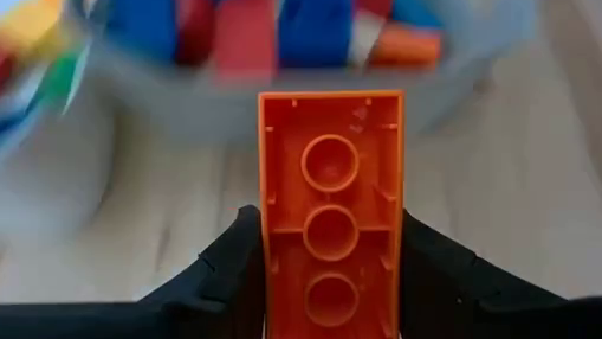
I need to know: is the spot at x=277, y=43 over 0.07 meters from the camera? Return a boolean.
True
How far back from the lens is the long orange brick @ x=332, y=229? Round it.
Around 0.09 meters.
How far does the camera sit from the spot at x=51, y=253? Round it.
Around 0.17 meters.
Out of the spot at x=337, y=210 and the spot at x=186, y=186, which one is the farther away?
The spot at x=186, y=186.
